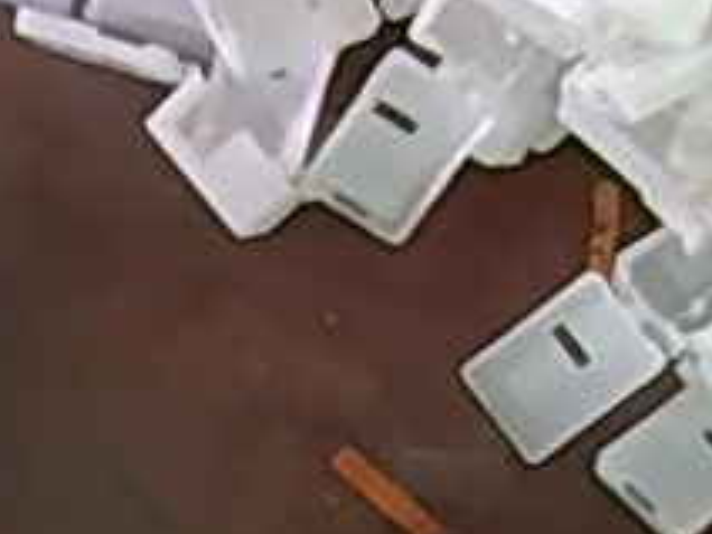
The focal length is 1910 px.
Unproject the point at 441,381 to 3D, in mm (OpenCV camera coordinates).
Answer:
(14, 19, 312)

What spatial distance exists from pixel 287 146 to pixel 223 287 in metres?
0.025

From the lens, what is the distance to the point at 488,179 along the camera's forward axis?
1.060 ft

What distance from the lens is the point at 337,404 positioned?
30.9 centimetres

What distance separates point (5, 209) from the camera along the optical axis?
0.314 m

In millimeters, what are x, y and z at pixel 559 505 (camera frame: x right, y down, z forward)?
(32, 38, 305)

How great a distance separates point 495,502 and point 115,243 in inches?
2.94

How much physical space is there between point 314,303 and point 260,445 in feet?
0.084

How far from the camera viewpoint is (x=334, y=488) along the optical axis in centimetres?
30.5

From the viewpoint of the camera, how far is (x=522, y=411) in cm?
30.8

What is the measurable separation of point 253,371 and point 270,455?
0.046 feet

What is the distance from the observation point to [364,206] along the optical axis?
310mm

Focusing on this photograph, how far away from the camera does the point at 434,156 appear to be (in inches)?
12.08

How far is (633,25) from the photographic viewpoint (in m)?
0.261

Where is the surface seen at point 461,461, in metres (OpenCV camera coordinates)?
(0.017, 0.031, 0.308)

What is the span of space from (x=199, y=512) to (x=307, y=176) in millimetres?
56

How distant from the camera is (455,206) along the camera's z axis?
1.054ft
